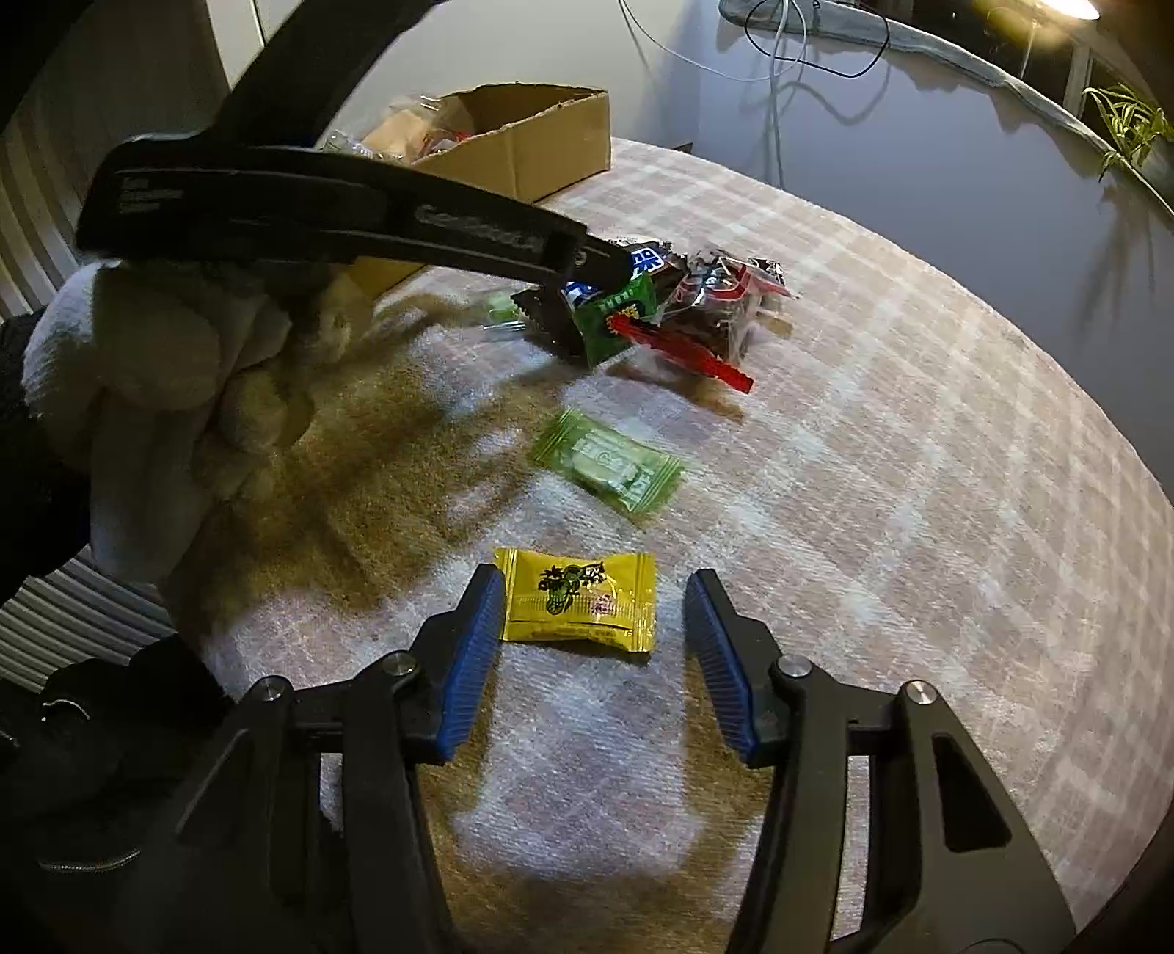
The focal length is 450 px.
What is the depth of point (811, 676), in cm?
7.1
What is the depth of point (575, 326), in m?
0.166
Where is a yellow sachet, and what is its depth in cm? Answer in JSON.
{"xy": [577, 602], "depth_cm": 11.7}
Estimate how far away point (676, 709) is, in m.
0.107
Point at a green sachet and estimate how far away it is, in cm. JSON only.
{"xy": [604, 470], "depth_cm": 14.1}
